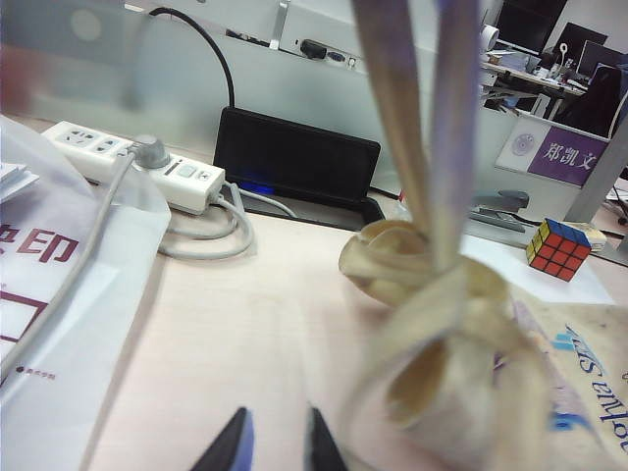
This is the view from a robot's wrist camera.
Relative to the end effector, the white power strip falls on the left.
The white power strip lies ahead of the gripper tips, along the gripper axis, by 15.0in.
